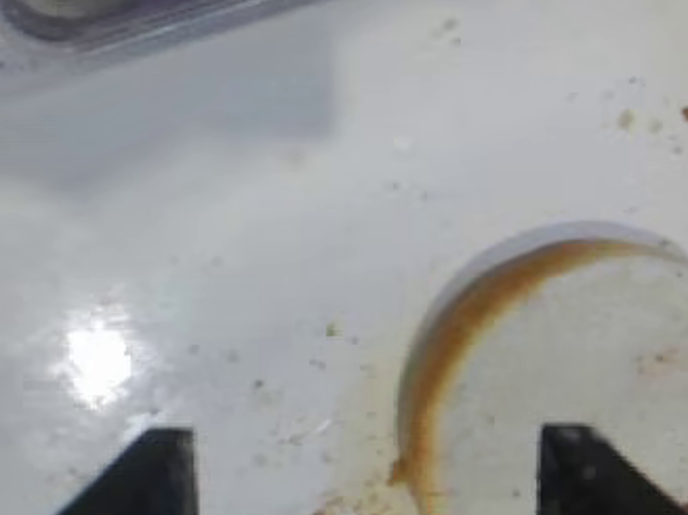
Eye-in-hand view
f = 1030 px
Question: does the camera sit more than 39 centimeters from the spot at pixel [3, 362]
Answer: No

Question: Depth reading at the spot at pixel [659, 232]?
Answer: About 23.9 centimeters

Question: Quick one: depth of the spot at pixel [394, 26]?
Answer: About 20.9 centimeters

